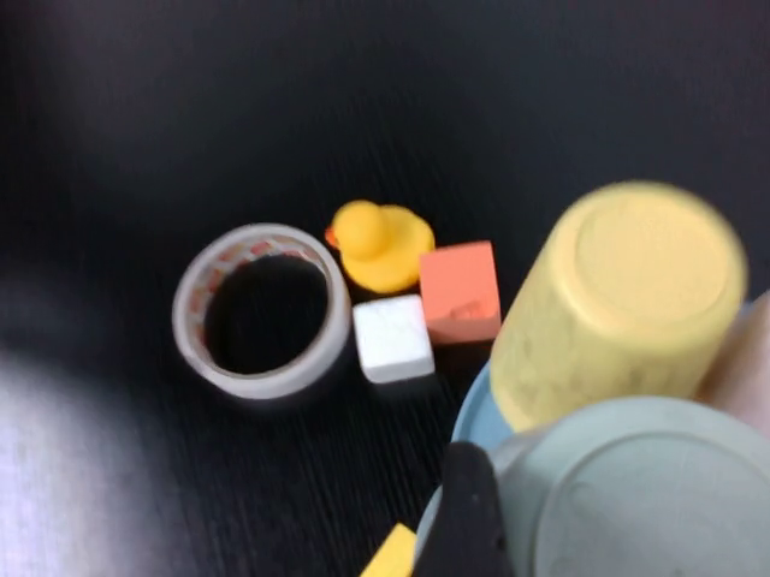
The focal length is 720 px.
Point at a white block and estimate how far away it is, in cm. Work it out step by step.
Pixel: (391, 331)
Endpoints: (385, 300), (400, 379)
Span in the image = sqrt((400 - 385)^2 + (379 - 300)^2) = 80 px
Real span: about 4.2 cm
Distance from the camera = focal length * real span / span in the image = 720 * 4.2 / 80 = 37.8 cm
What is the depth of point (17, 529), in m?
0.39
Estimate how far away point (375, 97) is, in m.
0.47
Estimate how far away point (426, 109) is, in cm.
45.5
